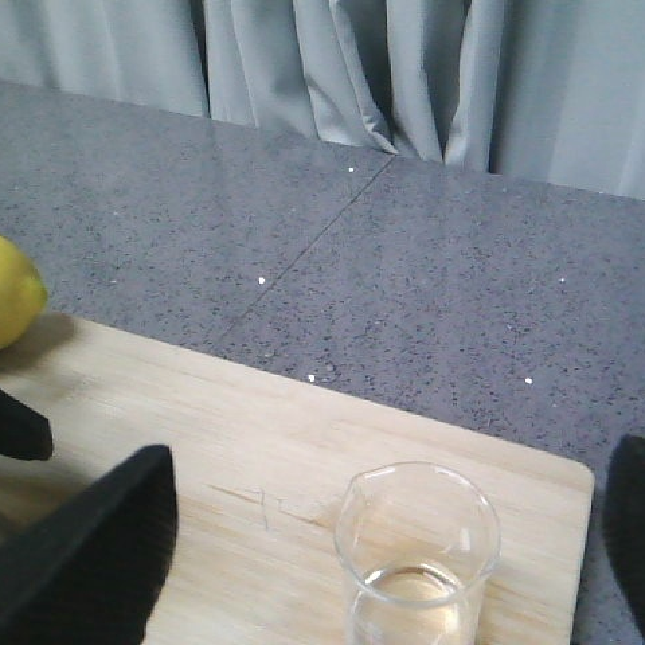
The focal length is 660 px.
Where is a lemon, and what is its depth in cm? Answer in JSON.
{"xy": [14, 296], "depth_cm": 31.6}
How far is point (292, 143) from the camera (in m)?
0.620
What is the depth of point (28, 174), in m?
0.547
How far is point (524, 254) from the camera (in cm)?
47.3
